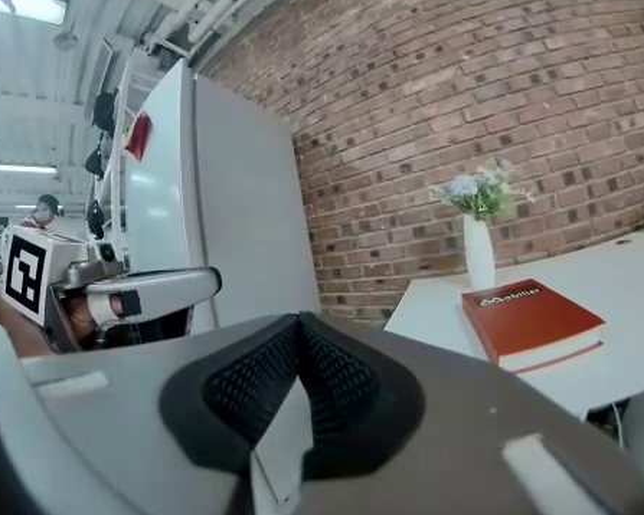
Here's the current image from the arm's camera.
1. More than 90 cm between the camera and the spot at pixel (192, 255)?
No
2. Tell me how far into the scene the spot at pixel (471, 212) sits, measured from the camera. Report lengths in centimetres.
About 50.1 cm
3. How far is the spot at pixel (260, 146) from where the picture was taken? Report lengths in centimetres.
About 67.9 cm
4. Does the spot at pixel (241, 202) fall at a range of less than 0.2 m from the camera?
No
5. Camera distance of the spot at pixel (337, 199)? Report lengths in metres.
About 0.898 m
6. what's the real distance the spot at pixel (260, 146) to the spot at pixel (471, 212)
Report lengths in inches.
About 27.4 in
